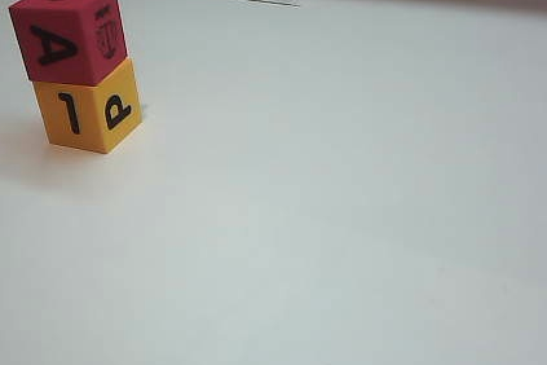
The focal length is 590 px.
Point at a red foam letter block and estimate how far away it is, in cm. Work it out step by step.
Pixel: (67, 23)
Endpoints: (19, 44), (121, 25)
Size in pixels = sqrt((121 - 19)^2 + (44 - 25)^2) = 104 px
True size: about 6.7 cm
Depth = focal length * true size / size in pixels = 590 * 6.7 / 104 = 38.0 cm
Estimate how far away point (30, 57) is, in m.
0.39
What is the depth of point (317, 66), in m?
0.51
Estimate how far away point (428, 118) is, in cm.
42.1
